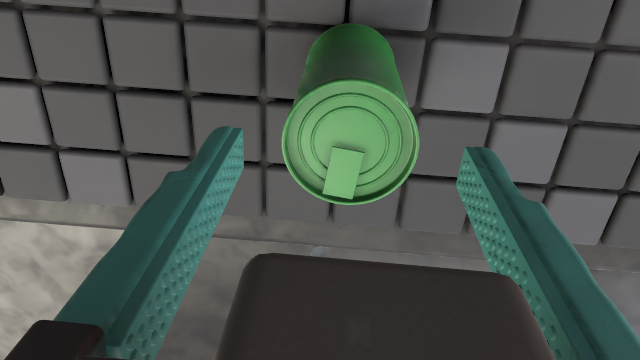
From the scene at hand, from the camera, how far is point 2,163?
1.145ft

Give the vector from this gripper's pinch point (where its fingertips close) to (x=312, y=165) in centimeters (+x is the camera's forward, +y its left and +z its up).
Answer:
(2.8, 1.5, -0.2)

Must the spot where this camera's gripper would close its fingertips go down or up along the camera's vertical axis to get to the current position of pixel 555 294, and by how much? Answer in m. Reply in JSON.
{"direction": "down", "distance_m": 0.033}

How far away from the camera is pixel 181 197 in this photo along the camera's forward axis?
0.389 ft

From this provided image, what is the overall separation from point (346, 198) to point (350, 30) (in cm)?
11.2

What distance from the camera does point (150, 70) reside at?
305 millimetres

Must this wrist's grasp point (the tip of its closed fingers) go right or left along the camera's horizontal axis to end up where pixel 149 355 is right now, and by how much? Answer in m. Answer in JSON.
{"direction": "left", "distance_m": 0.046}

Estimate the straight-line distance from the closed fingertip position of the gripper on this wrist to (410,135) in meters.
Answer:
0.034

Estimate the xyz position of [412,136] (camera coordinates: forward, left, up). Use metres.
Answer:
(0.187, -0.039, 0.018)

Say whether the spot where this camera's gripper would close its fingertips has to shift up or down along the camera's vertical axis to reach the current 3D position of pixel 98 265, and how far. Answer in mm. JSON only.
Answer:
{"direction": "down", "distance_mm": 27}

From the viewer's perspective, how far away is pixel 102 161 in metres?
0.343

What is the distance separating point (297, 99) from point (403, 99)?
1.75 inches

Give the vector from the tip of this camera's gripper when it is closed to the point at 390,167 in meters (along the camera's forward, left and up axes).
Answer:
(0.026, -0.019, -0.003)

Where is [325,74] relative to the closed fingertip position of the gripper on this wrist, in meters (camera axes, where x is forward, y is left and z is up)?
(0.022, 0.009, 0.036)

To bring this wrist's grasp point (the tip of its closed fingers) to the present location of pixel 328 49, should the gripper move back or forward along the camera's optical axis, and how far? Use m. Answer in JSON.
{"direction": "forward", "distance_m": 0.063}

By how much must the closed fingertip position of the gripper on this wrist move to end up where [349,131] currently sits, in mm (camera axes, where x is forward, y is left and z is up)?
(20, -1, 12)

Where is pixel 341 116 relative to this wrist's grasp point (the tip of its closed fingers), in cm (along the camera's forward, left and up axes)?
(1.6, 0.3, 1.8)

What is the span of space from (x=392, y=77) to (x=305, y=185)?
0.063 meters

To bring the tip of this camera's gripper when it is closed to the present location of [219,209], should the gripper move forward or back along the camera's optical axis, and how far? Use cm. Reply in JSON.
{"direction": "back", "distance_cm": 3.1}

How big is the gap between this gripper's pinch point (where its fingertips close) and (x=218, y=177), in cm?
5.4
